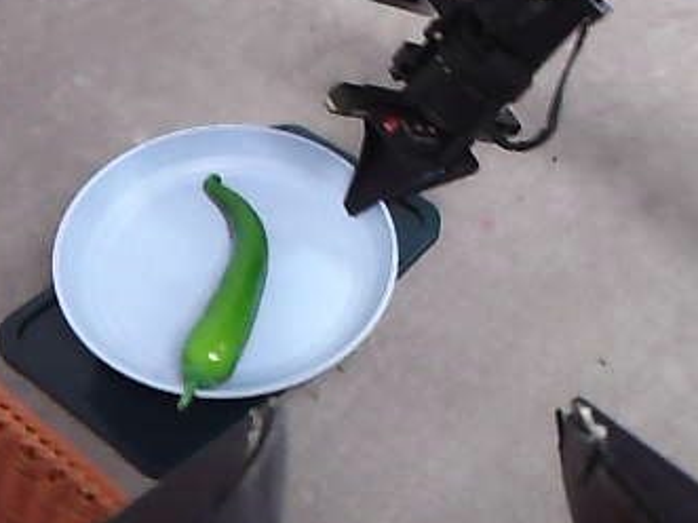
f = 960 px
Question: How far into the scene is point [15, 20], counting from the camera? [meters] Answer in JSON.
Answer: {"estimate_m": 0.830}

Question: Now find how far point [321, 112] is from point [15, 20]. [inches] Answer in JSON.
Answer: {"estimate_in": 11.0}

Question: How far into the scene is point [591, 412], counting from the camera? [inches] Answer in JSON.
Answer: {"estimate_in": 4.8}

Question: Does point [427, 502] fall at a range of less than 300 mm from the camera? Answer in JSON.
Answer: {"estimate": false}

